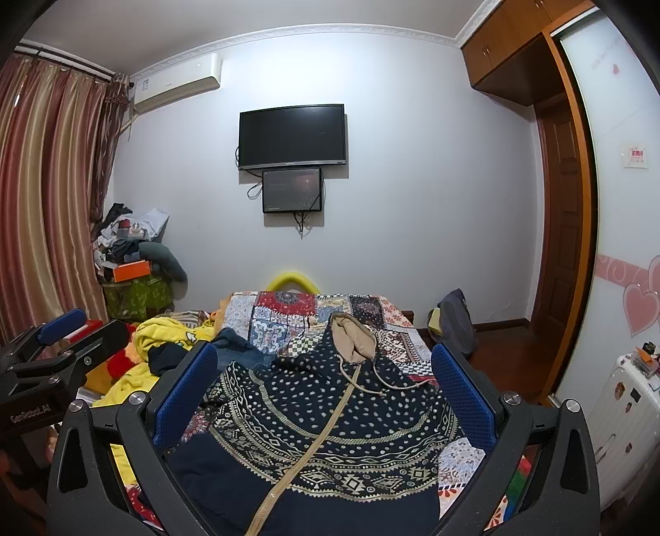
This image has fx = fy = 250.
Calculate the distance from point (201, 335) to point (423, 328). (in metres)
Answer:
1.596 metres
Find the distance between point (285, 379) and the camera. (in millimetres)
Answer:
577 millimetres
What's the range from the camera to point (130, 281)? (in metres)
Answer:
1.309 metres
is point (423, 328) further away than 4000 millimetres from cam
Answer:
No
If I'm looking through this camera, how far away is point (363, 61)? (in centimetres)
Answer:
136.0 centimetres
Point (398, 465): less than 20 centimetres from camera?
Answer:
No
